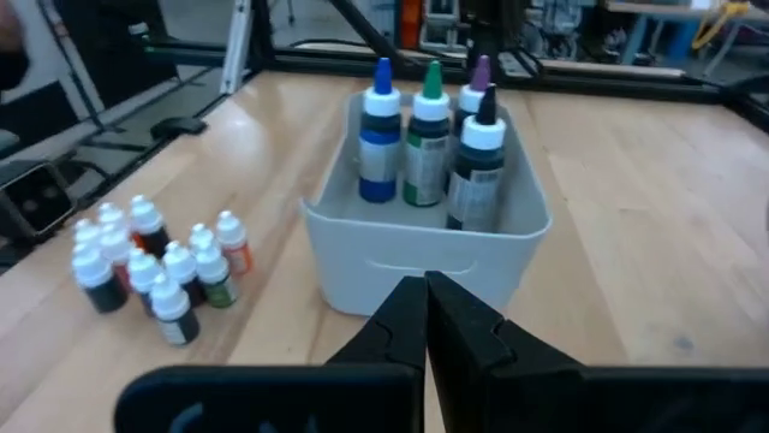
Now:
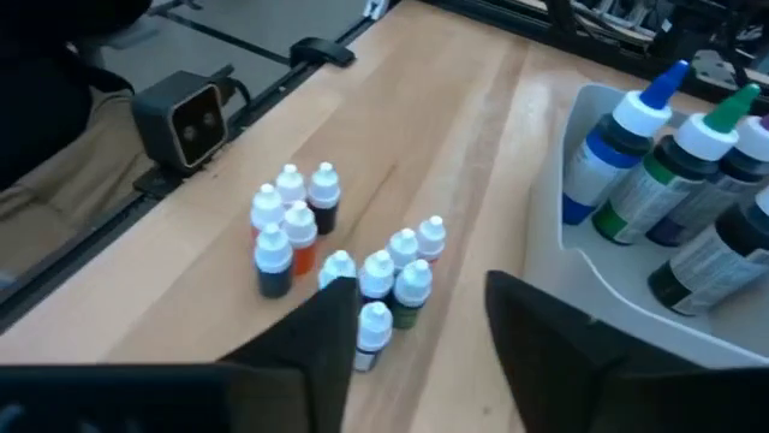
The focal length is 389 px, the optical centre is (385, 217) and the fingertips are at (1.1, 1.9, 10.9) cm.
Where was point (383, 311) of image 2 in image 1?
[165, 279]
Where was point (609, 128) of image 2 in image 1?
[366, 118]
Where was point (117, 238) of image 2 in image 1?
out of view
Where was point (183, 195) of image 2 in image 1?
[35, 258]
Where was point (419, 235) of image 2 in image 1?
[214, 227]
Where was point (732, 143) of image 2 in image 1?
[446, 104]
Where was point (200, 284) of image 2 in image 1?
[42, 317]
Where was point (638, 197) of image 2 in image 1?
[413, 164]
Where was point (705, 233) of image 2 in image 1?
[453, 174]
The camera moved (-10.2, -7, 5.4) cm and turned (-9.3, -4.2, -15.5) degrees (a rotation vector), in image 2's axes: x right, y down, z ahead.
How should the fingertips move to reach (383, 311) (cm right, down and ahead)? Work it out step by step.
Match in image 1: (165, 279)
Lens distortion: small
With the camera's turn undone = (165, 279) rotated by (9.3, 4.2, 15.5) degrees = (201, 160)
Parallax in x = 201 - 383 = -182 px
Pixels from centre = 201 - 385 = -184 px
Depth = (focal length · move right - pixels from centre · move ahead) / parallax = (389 · (-10.2) - (-184) · 5.4) / (-182) = (-3967.8 - (-993.6)) / (-182) = -2974.2 / (-182) = 16.3 cm
Right of the camera = (x - centre x) · depth / focal length = (383 - 385) · 16.3 / 389 = -0.1 cm
Down from the camera = (y - centre y) · depth / focal length = (311 - 217) · 16.3 / 389 = 3.9 cm
Offset = (right, down, depth) - fingertips = (-0.1, 3.9, 16.3) - (1.1, 1.9, 10.9) = (-1.2, 2.0, 5.4) cm
Between the fingers? no
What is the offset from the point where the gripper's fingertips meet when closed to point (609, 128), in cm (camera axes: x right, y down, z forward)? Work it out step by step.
Match in image 1: (366, 118)
Lens distortion: small
With the camera's turn undone = (366, 118) rotated by (9.3, 4.2, 15.5) degrees = (432, 50)
Parallax in x = 432 - 609 = -177 px
Pixels from centre = 432 - 385 = 47 px
Depth = (focal length · move right - pixels from centre · move ahead) / parallax = (389 · (-10.2) - 47 · 5.4) / (-177) = (-3967.8 - 253.8) / (-177) = -4221.6 / (-177) = 23.9 cm
Right of the camera = (x - centre x) · depth / focal length = (609 - 385) · 23.9 / 389 = 13.8 cm
Down from the camera = (y - centre y) · depth / focal length = (128 - 217) · 23.9 / 389 = -5.5 cm
Offset = (right, down, depth) - fingertips = (13.8, -5.5, 23.9) - (1.1, 1.9, 10.9) = (12.7, -7.4, 13.0) cm
Between the fingers? no
